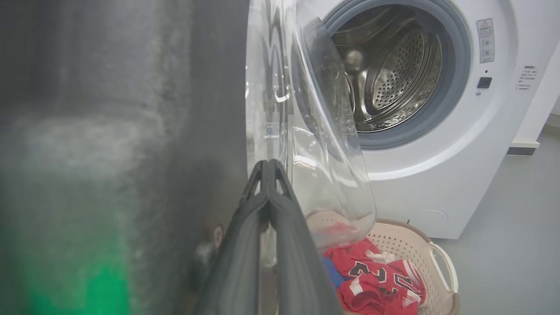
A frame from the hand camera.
Along the optical axis, the spot at pixel <470, 223> is offset behind the spot at pixel <366, 302> by 27 centimetres.
The spot at pixel <441, 128> is at a depth of 48 centimetres.
Between the spot at pixel <475, 255> and the spot at pixel <449, 30>, the one closer to the camera is the spot at pixel <449, 30>.
From where the picture was taken, the spot at pixel <456, 294> is about 37 centimetres away.
